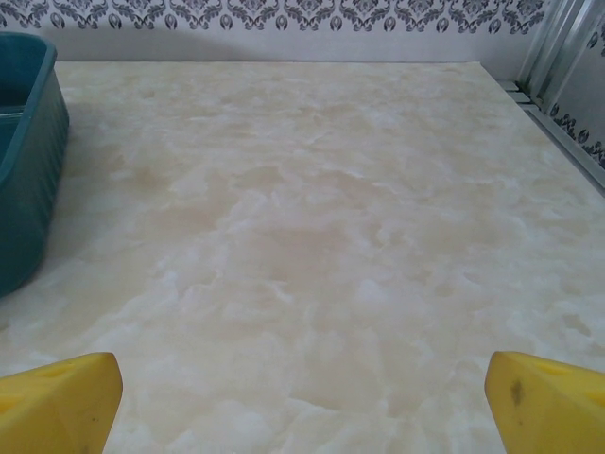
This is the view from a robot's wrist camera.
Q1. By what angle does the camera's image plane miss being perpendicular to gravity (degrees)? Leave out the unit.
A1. 45

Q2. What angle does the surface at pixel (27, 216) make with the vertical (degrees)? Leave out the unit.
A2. 12

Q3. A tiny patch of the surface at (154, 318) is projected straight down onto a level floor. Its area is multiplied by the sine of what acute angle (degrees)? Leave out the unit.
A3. 90

